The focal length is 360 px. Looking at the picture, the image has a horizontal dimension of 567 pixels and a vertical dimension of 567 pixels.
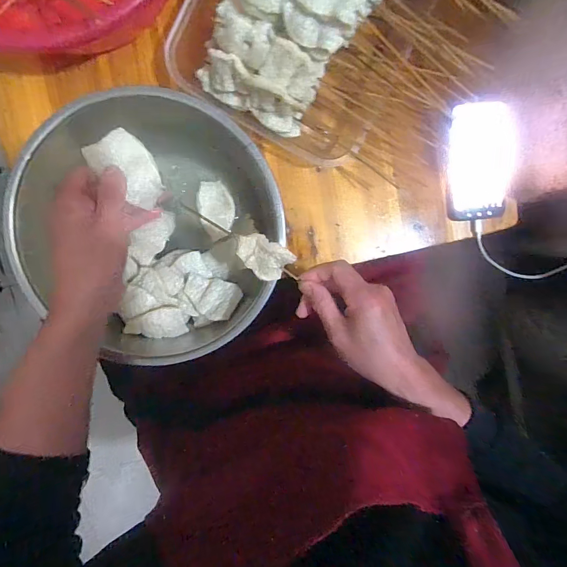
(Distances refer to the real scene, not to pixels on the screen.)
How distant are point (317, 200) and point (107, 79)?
335 millimetres

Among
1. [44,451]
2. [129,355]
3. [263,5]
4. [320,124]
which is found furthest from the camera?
[320,124]

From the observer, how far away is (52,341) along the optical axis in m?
0.327

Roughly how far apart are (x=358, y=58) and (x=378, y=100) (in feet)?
0.195

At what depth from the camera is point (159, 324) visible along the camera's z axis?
1.494 feet

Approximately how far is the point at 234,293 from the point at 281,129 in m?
0.215

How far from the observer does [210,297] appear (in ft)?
1.549

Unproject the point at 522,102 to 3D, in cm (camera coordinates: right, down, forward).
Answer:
(31.3, -23.7, 47.5)

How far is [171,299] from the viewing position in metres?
0.471

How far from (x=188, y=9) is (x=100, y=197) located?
259mm

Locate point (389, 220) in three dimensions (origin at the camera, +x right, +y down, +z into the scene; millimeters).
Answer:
(156, -92, 532)

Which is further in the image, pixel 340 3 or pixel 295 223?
pixel 295 223

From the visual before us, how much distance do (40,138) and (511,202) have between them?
609 millimetres

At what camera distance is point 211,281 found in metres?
0.481

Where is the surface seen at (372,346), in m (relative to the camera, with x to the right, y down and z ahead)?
(0.085, 0.060, 0.346)

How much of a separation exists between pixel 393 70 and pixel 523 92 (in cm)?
17.2

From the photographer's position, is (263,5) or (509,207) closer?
(263,5)

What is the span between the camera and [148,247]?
0.482 m

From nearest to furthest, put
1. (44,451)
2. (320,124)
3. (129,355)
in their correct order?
(44,451), (129,355), (320,124)

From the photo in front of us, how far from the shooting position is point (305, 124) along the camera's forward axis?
0.500 meters

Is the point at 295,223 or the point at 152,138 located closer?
the point at 152,138

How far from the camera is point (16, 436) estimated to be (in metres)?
0.313

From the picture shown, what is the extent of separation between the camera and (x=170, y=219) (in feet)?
1.588
